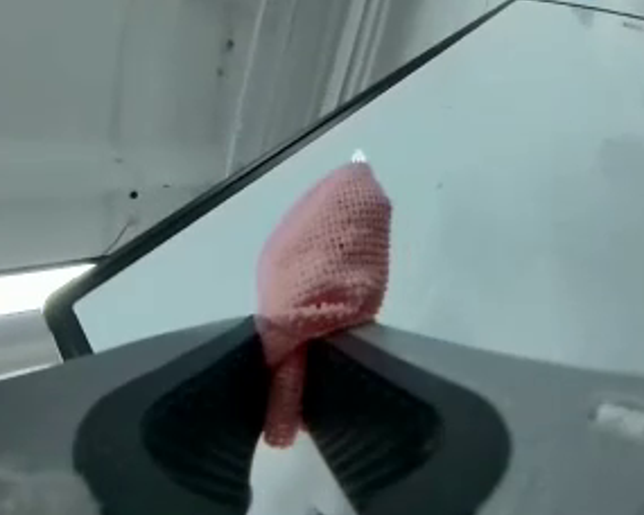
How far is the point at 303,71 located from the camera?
2346 mm

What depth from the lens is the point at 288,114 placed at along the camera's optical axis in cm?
245.7

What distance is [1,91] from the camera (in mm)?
1196

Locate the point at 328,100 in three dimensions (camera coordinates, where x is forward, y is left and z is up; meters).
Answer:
(1.857, -0.059, 0.907)

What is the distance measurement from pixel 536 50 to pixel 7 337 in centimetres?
297.4

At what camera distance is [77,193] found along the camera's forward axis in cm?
183.6

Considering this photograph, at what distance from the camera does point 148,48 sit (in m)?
1.700

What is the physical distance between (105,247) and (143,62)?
135.5 centimetres

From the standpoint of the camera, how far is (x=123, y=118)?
1.834 metres

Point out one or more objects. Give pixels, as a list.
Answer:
- cloth [326, 251]

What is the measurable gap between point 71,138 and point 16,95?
424 millimetres

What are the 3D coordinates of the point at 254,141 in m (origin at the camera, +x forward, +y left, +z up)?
(2.367, 0.493, 0.840)

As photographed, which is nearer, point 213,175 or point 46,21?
point 46,21

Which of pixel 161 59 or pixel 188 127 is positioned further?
pixel 188 127

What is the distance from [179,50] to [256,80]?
2.010ft

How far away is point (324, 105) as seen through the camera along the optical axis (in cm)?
187.5

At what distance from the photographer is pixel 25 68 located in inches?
48.58

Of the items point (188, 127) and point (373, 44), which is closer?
point (373, 44)
